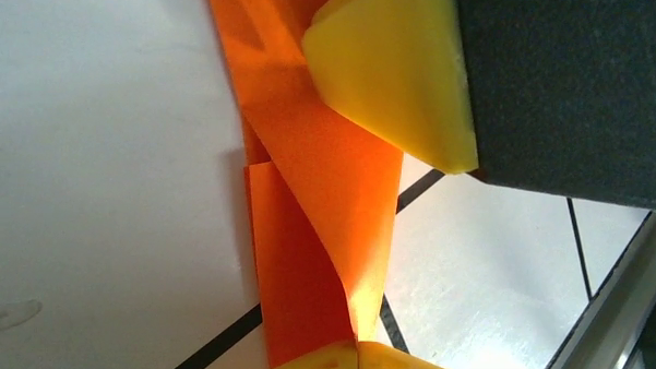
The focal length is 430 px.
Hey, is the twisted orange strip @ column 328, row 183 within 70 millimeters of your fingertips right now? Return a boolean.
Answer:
True
